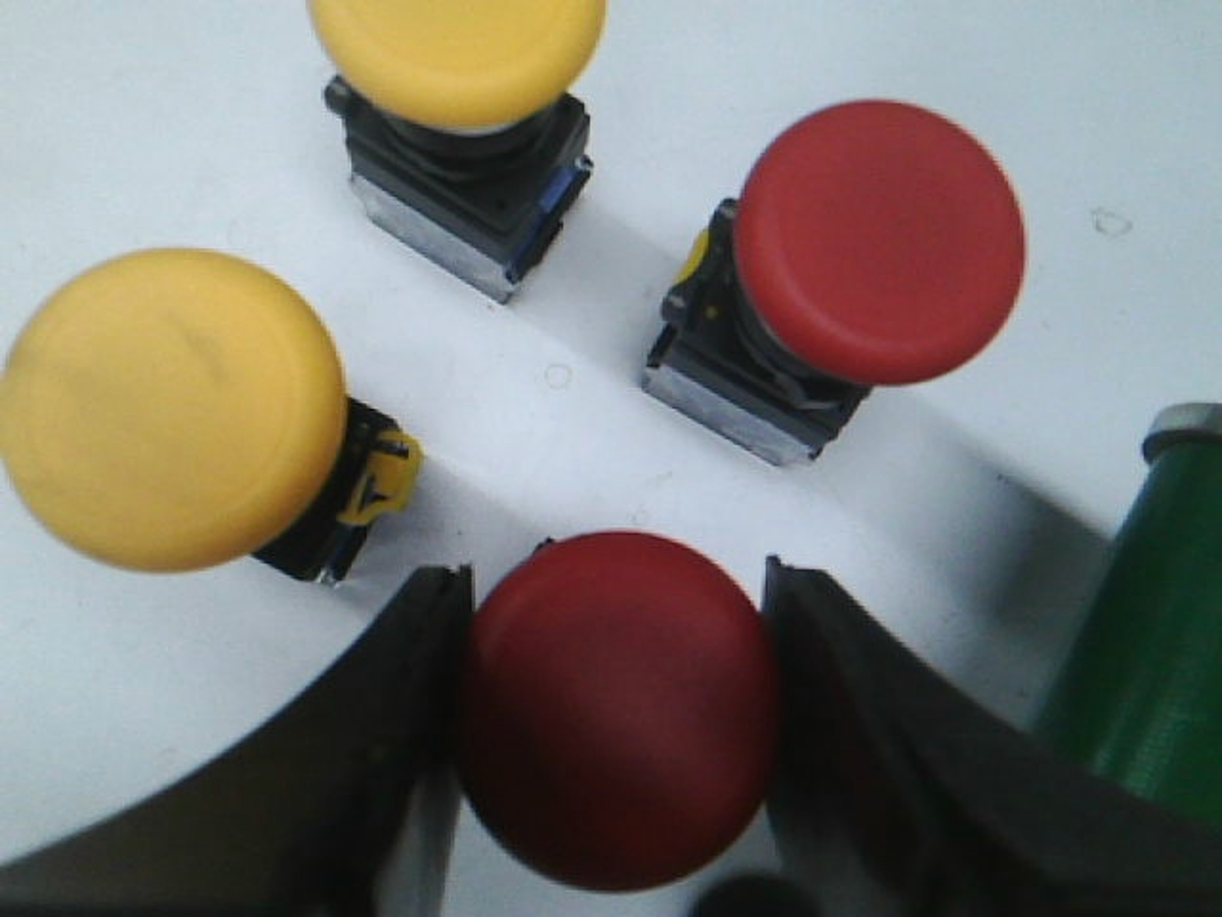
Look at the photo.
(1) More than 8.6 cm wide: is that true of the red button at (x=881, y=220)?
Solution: No
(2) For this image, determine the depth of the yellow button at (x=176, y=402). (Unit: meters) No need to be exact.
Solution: 0.11 m
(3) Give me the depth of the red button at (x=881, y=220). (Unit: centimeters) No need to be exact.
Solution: 12 cm
